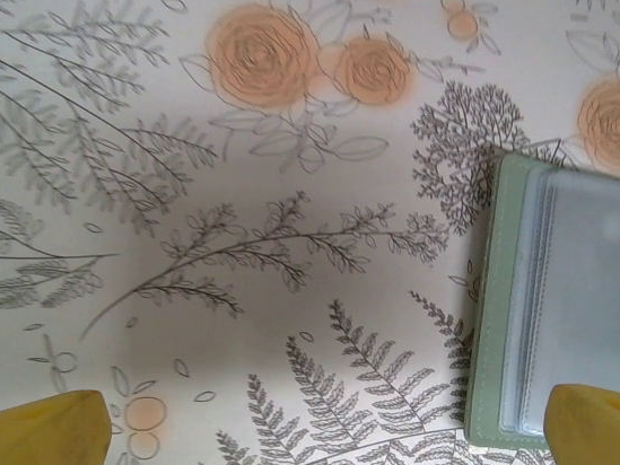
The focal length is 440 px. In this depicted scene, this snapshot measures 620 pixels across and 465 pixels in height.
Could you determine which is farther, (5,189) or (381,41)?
(381,41)

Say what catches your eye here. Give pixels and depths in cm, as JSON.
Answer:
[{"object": "holder", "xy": [568, 303], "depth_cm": 15.7}]

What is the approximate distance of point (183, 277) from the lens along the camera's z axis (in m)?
0.148

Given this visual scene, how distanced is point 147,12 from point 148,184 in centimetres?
6.2

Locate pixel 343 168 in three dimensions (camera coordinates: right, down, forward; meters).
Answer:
(0.012, -0.023, 0.160)

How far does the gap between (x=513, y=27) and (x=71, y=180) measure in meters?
0.176

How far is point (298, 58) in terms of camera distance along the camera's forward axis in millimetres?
163

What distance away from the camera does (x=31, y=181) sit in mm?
146

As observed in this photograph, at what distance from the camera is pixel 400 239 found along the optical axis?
16.0cm

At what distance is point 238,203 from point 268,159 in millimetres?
19

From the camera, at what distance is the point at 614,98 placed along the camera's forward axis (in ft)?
0.587

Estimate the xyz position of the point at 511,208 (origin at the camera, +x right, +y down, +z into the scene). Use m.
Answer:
(0.071, -0.009, 0.155)

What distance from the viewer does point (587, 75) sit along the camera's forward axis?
179 millimetres

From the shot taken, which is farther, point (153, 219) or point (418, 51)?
point (418, 51)

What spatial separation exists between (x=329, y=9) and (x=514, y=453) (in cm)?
17.8

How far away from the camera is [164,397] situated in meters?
0.143

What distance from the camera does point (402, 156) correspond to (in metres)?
0.164
